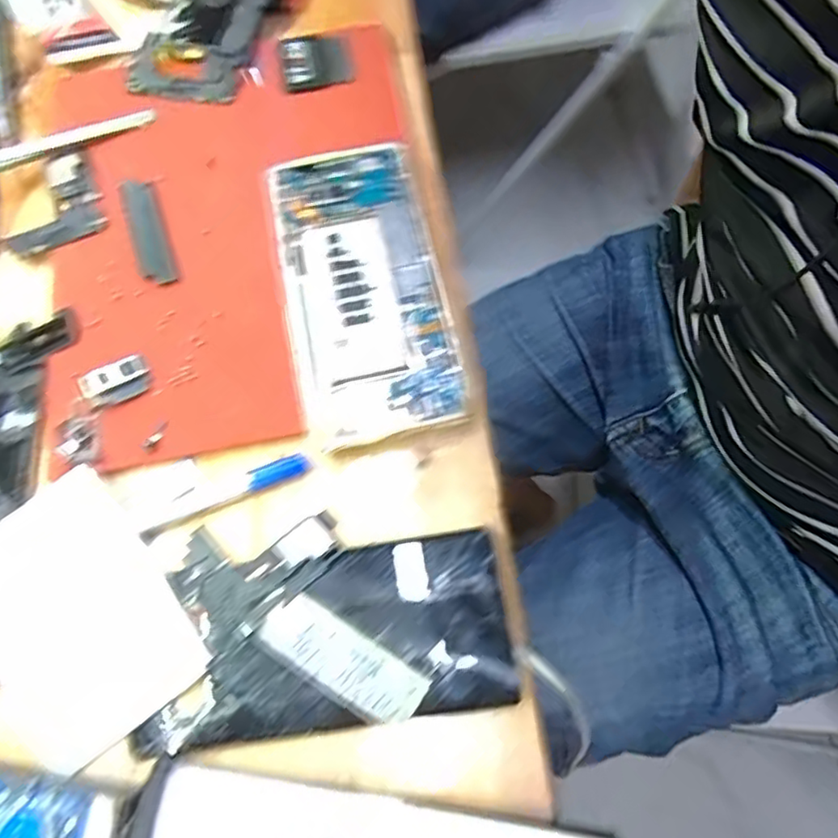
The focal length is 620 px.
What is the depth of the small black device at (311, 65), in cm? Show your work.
Edge pixels: (279, 63), (352, 64)
Physical size across the line of sight ~ 4.2 cm
Size in pixels = sqrt((352 - 279)**2 + (64 - 63)**2) = 73 px
Distance = focal length * physical size / size in pixels = 620 * 4.2 / 73 = 35.7 cm
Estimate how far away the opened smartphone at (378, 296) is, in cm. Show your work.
Edge pixels: (334, 151), (390, 437)
Physical size across the line of sight ~ 14.2 cm
Size in pixels = sqrt((390 - 334)**2 + (437 - 151)**2) = 291 px
Distance = focal length * physical size / size in pixels = 620 * 14.2 / 291 = 30.3 cm
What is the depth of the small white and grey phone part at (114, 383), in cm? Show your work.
Edge pixels: (82, 395), (149, 370)
Physical size across the line of sight ~ 3.4 cm
Size in pixels = sqrt((149 - 82)**2 + (395 - 370)**2) = 72 px
Distance = focal length * physical size / size in pixels = 620 * 3.4 / 72 = 29.3 cm
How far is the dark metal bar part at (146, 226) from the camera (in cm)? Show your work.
Edge pixels: (131, 180), (161, 285)
Physical size across the line of sight ~ 5.7 cm
Size in pixels = sqrt((161 - 131)**2 + (285 - 180)**2) = 109 px
Distance = focal length * physical size / size in pixels = 620 * 5.7 / 109 = 32.4 cm
